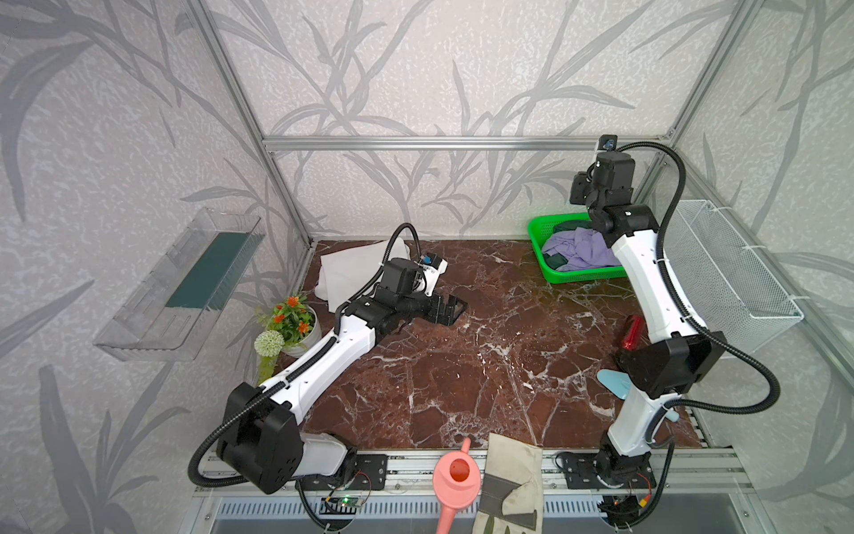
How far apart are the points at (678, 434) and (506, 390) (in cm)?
42.7
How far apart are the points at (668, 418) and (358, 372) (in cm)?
81.0
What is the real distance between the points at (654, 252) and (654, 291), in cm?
7.0
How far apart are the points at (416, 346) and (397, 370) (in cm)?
8.7
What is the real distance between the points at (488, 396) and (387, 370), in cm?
28.6
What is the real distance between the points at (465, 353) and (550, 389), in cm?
24.7
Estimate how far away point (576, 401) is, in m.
0.861
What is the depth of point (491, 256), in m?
1.192
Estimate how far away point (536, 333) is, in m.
0.988
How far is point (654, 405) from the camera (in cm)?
54.4
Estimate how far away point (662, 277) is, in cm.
50.5
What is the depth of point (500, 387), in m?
0.880
